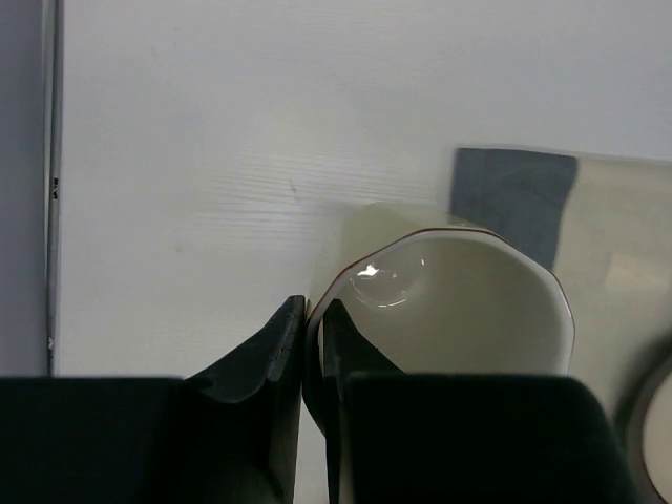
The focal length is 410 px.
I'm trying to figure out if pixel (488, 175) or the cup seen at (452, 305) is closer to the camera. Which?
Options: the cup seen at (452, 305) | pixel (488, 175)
the cup seen at (452, 305)
